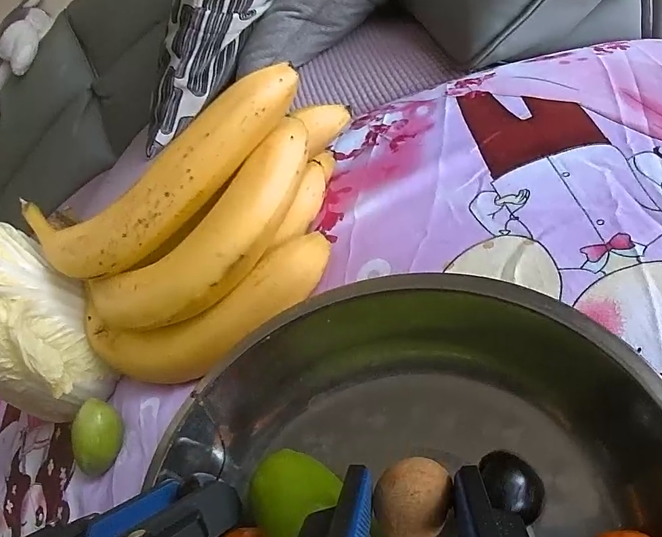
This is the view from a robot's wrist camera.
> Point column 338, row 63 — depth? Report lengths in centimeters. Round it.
Maybe 45 cm.
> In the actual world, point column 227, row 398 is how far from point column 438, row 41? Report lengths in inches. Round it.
It comes to 15 in.
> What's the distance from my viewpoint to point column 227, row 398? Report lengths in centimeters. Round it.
It's about 18 cm away.
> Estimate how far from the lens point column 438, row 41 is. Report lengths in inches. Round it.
Depth: 15 in.
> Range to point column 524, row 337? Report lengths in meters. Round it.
The depth is 0.13 m.
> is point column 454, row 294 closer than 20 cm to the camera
Yes.
